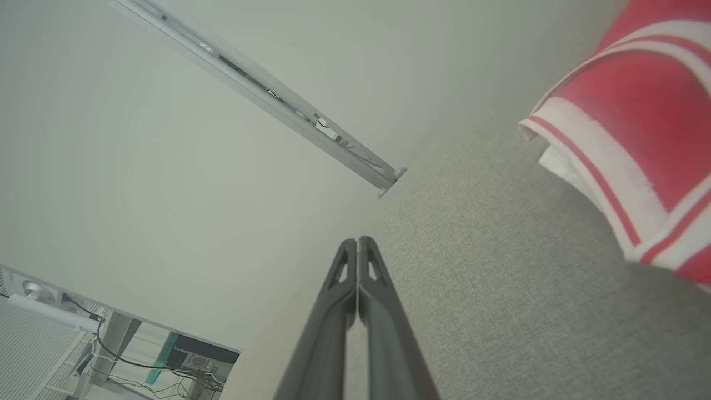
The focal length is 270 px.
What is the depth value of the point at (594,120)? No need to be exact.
The depth is 6 inches.
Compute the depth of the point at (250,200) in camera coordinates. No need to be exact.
Somewhere near 29 inches.
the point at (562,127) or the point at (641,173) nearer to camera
That would be the point at (641,173).
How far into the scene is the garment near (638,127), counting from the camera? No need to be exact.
That's 5 inches.
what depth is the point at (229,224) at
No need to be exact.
31 inches from the camera.
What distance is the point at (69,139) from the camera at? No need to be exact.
The depth is 24 inches.
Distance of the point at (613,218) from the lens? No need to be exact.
Close to 5 inches.
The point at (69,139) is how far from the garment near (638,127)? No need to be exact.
The distance is about 37 inches.
